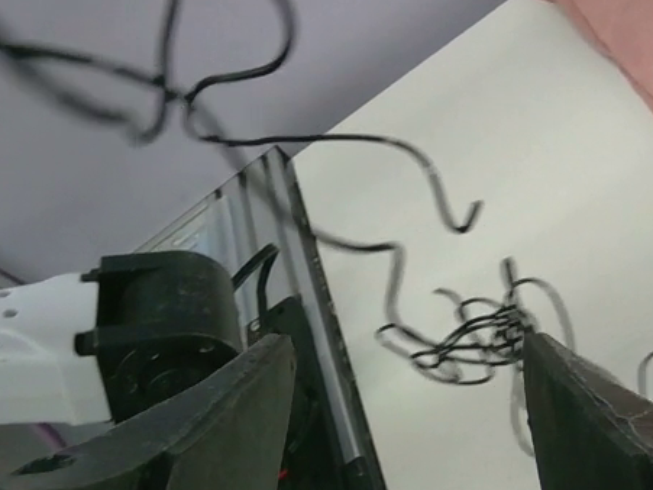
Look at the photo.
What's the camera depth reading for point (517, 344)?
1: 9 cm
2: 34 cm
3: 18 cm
2
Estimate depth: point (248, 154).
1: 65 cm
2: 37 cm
1
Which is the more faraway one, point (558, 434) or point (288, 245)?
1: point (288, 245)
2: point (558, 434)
1
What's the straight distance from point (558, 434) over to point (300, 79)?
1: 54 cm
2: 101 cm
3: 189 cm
1
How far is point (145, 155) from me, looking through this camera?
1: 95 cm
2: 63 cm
2
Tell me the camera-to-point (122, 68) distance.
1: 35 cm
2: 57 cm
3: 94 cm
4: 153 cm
2
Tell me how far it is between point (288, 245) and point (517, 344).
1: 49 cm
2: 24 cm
2
